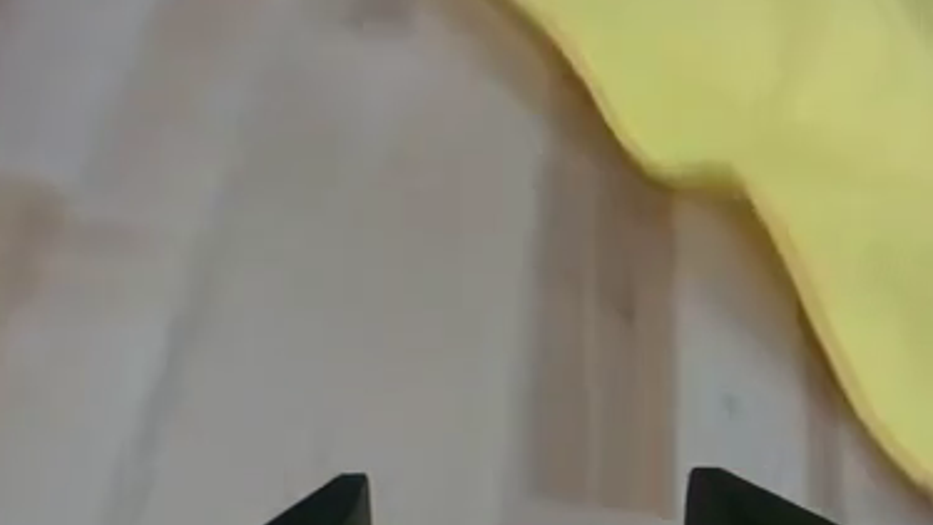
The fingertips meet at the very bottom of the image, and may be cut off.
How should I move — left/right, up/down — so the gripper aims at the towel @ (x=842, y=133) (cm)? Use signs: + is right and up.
[11.7, 3.8]
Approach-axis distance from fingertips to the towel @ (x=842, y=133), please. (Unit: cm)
17.6
